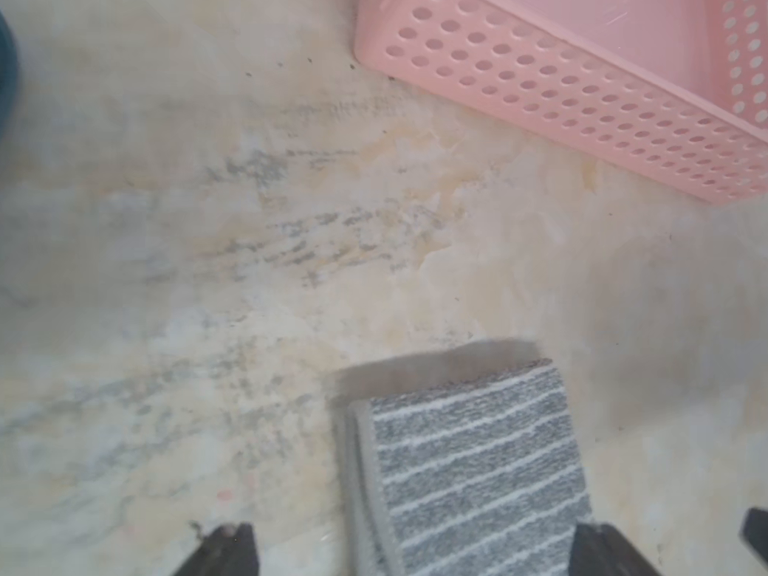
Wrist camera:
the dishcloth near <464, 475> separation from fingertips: 14.4 centimeters
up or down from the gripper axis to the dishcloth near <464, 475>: down
